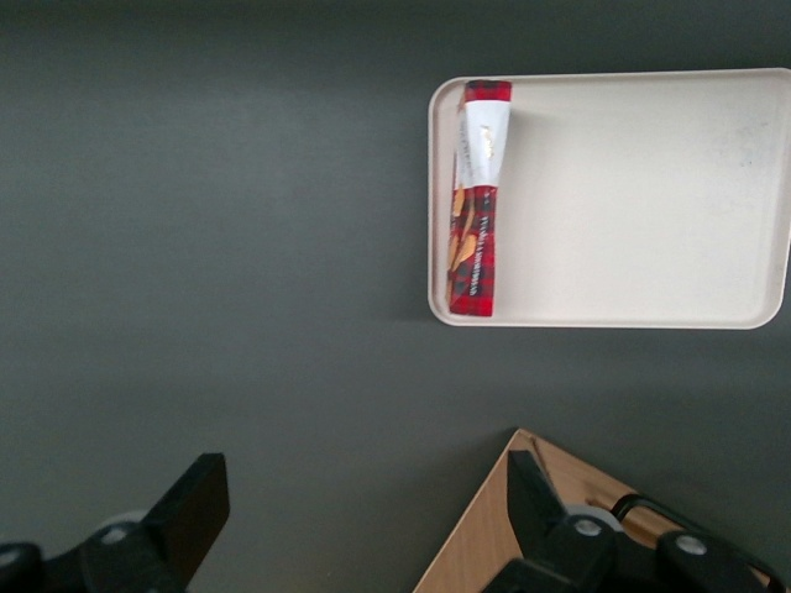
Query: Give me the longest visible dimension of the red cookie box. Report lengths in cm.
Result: 21.1 centimetres
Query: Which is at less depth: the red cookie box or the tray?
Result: The red cookie box
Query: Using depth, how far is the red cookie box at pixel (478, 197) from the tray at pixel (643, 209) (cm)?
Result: 20.1 centimetres
